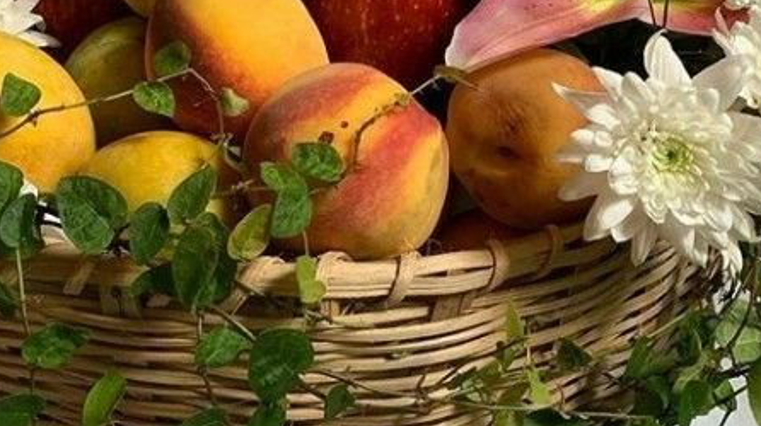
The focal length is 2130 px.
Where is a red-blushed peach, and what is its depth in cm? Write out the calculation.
Position in the image: (369, 157)
Edges: (294, 77), (425, 241)
Span in pixels = sqrt((425 - 294)**2 + (241 - 77)**2) = 210 px
Actual span ~ 7.9 cm
Depth = focal length * actual span / span in pixels = 2130 * 7.9 / 210 = 80.1 cm
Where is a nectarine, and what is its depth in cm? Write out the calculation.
Position in the image: (517, 135)
Edges: (509, 224), (529, 50)
Span in pixels = sqrt((529 - 509)**2 + (224 - 50)**2) = 175 px
Actual span ~ 6.8 cm
Depth = focal length * actual span / span in pixels = 2130 * 6.8 / 175 = 82.8 cm
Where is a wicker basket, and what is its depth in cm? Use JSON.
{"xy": [157, 341], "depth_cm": 78.4}
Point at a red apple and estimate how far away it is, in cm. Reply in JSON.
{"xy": [396, 4], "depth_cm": 88.7}
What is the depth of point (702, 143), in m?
0.76
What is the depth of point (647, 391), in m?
0.82
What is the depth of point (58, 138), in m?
0.83
